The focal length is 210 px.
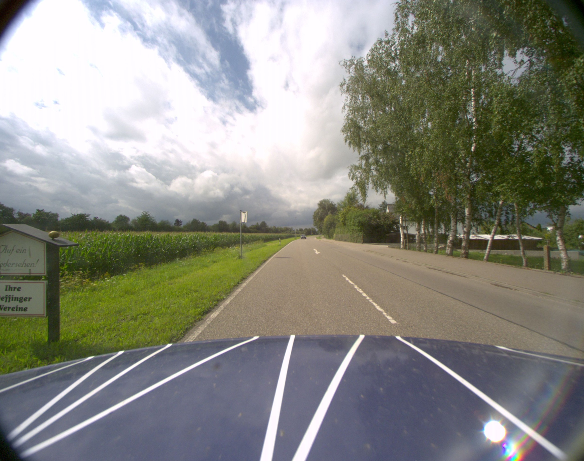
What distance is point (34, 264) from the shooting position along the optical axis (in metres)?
2.77

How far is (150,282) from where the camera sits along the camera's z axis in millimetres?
6978

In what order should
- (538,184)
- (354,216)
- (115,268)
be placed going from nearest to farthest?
(538,184) < (115,268) < (354,216)

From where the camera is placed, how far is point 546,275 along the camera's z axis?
6708mm

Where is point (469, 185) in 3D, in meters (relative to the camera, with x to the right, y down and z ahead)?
(8.41, -2.25, 9.76)

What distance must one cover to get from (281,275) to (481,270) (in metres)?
7.67

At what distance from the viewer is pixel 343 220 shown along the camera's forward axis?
109 feet

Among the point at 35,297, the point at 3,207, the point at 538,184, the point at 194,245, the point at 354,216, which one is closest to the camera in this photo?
the point at 35,297

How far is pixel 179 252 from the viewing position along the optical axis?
1491 cm

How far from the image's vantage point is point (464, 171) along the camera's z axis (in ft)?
32.0

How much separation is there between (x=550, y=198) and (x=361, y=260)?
730 cm

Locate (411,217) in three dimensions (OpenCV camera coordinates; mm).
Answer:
(9083, -1154, 15780)

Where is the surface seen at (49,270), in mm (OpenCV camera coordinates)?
(-3347, 515, 2817)

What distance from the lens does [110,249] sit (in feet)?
29.7

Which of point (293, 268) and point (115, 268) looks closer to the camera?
point (293, 268)

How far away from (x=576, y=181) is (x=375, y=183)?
10146 millimetres

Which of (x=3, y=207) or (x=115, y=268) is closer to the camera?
(x=115, y=268)

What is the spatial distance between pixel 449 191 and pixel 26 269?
453 inches

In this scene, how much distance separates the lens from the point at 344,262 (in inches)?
433

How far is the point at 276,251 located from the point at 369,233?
12.9 metres

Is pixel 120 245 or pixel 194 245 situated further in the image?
pixel 194 245

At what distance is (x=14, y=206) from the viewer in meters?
66.6

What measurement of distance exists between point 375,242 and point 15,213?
10772 centimetres
